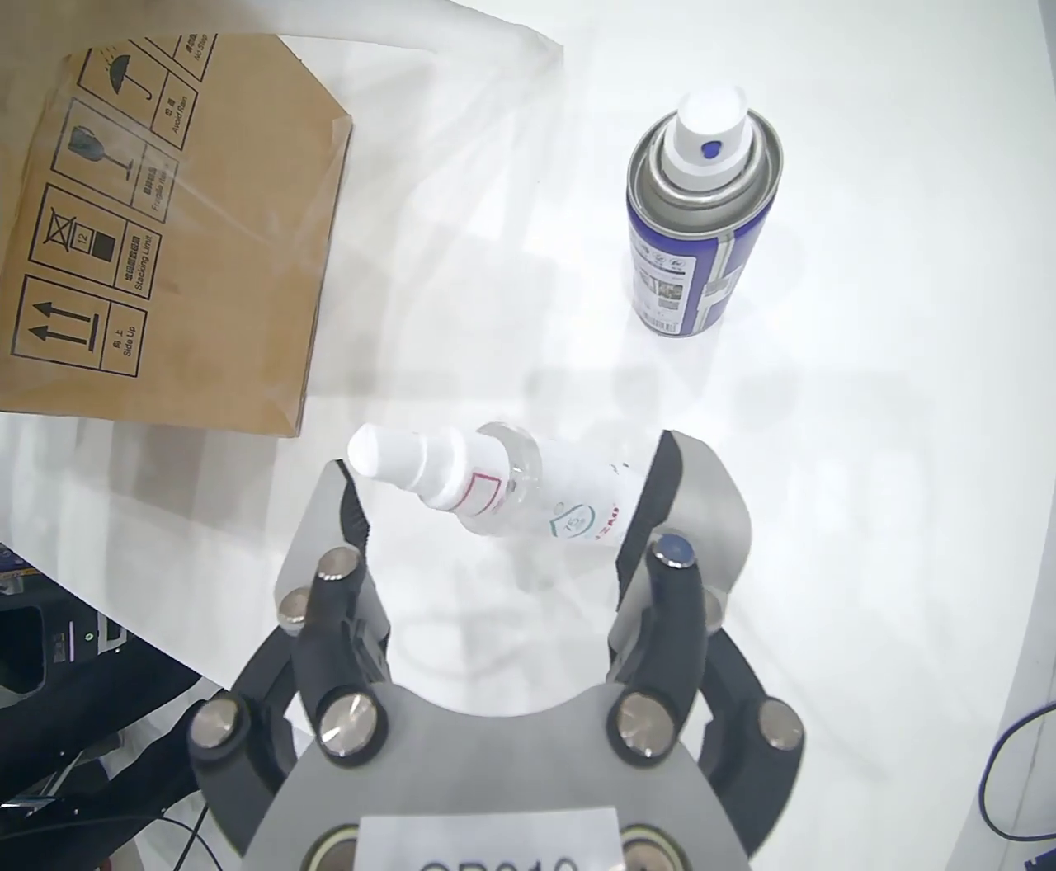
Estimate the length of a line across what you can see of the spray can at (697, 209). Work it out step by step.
Physical span ~ 4.2 cm
Opposite edges: (628, 180), (758, 235)
Apparent span = sqrt((758 - 628)**2 + (235 - 180)**2) = 141 px
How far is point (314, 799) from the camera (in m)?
0.050
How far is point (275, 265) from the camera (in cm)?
23.9
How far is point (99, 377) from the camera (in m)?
0.167
